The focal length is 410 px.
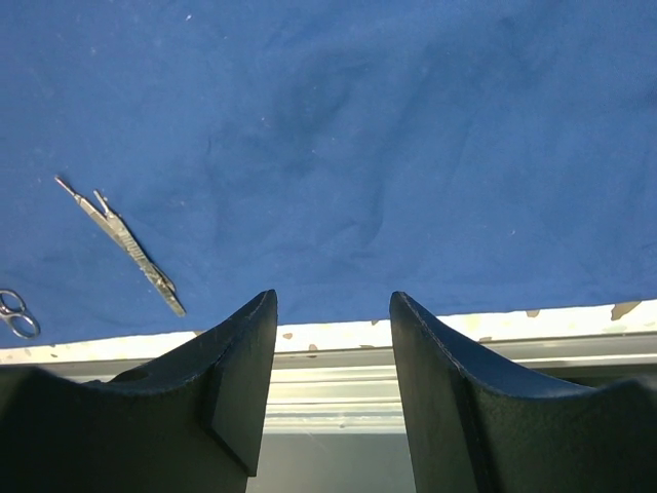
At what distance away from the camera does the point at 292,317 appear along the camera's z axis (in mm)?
335

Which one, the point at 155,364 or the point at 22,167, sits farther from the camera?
the point at 22,167

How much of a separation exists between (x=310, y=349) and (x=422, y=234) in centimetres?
15.1

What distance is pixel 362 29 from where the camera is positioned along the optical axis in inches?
8.47

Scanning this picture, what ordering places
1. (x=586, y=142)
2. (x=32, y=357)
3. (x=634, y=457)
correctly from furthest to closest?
(x=32, y=357) > (x=586, y=142) > (x=634, y=457)

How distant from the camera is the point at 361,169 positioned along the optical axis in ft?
0.849

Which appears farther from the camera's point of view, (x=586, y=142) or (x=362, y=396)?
(x=362, y=396)

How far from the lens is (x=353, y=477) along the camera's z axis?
437 mm

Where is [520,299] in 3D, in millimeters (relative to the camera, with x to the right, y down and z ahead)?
(131, 33, 285)

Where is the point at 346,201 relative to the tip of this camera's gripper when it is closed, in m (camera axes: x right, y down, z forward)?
(0.008, -0.052, 0.124)

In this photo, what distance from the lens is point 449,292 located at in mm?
296

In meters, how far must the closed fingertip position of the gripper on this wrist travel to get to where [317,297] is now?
0.172

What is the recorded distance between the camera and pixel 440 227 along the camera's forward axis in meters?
0.272

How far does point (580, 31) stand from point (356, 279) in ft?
0.656

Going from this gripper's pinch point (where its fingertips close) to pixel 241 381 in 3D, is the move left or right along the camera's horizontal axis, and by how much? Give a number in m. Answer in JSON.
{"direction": "left", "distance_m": 0.021}

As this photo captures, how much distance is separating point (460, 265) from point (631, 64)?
147 millimetres

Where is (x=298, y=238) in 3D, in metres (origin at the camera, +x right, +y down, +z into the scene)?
(-0.028, -0.010, 0.294)

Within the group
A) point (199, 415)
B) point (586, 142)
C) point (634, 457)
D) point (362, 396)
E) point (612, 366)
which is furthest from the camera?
point (362, 396)

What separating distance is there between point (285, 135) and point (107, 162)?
132mm

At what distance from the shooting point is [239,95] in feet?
0.796

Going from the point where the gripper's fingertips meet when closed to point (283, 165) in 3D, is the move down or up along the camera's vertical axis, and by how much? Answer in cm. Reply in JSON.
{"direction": "up", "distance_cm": 7.5}

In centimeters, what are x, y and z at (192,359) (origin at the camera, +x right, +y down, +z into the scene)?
(-3.0, 2.2, 8.4)

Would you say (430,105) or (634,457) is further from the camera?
(430,105)

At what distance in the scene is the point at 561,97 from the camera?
8.65 inches

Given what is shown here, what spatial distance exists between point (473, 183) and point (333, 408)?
25.3 cm

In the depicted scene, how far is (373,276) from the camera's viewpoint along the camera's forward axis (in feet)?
0.989

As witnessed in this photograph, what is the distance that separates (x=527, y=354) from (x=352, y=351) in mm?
143
